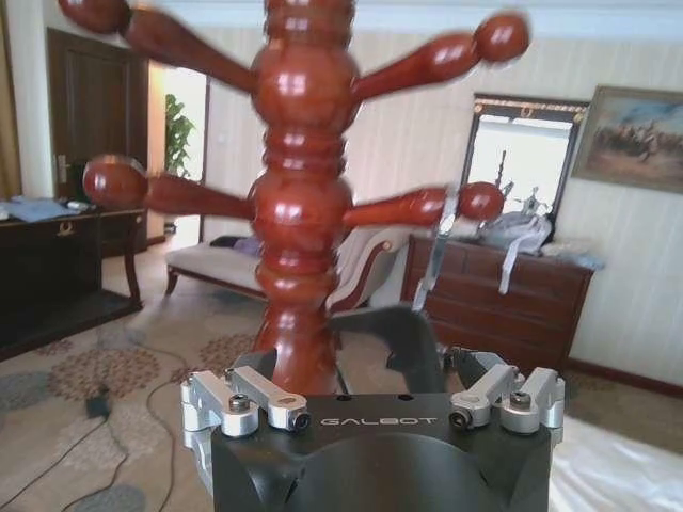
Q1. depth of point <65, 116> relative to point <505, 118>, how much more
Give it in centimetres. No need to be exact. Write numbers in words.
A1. sixty-one centimetres

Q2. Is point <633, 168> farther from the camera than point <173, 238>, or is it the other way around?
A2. point <173, 238>

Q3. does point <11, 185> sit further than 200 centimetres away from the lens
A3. yes

